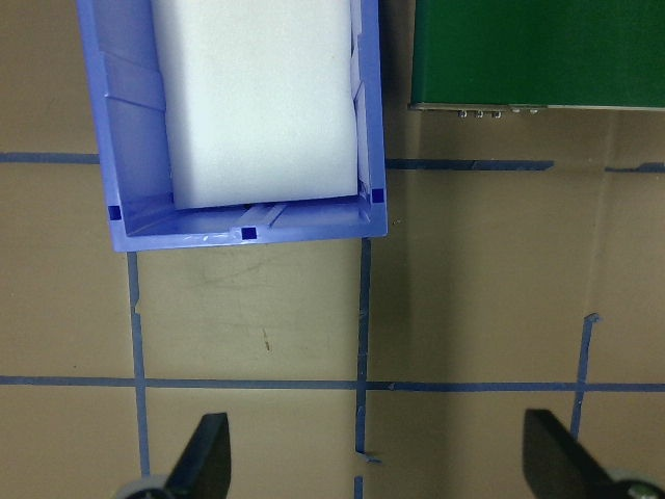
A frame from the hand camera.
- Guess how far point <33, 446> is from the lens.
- about 21.6 inches
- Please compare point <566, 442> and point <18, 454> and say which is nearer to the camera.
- point <566, 442>
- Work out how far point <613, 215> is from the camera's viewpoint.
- about 19.0 inches
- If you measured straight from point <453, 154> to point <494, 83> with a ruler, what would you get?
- about 3.5 inches
